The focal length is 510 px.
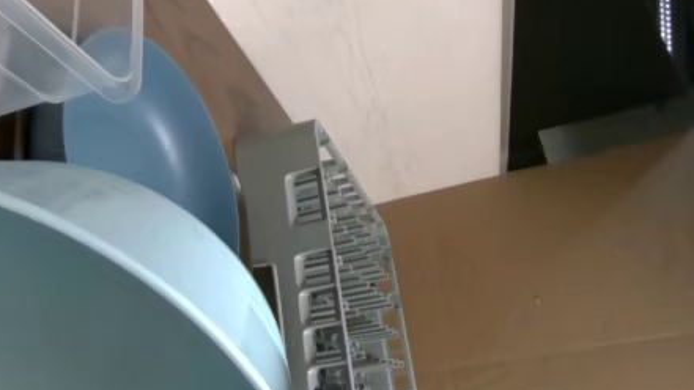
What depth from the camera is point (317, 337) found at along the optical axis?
51.1cm

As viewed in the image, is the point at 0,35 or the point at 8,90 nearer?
the point at 0,35

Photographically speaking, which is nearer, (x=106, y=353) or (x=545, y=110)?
(x=106, y=353)

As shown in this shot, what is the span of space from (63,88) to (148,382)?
0.471 feet

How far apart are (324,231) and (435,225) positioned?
0.710 metres

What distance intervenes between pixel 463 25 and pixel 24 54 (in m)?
0.668

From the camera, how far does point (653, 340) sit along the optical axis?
1.019 metres

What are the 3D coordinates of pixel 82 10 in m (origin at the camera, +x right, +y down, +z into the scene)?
(-0.128, -0.089, 0.239)

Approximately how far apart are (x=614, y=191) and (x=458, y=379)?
0.520 metres

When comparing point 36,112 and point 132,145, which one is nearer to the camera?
point 36,112

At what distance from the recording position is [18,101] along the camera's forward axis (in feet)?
0.696

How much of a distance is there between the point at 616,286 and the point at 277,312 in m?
0.821

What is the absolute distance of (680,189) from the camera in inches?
43.84

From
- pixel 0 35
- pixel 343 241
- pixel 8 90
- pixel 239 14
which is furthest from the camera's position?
pixel 343 241

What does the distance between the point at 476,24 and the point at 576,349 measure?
2.219ft

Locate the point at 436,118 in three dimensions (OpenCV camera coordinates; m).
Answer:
(0.161, -0.138, 0.971)

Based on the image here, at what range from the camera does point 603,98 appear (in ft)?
3.368

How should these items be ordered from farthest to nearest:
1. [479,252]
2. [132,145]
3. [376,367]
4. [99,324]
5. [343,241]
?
1. [479,252]
2. [376,367]
3. [343,241]
4. [132,145]
5. [99,324]

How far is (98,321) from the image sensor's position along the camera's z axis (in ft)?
0.344

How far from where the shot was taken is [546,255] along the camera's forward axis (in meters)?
1.127

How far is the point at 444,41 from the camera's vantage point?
2.565 ft

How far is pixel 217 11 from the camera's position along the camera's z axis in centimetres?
64.3

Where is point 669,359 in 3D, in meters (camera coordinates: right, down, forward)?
(0.603, 0.311, 1.001)
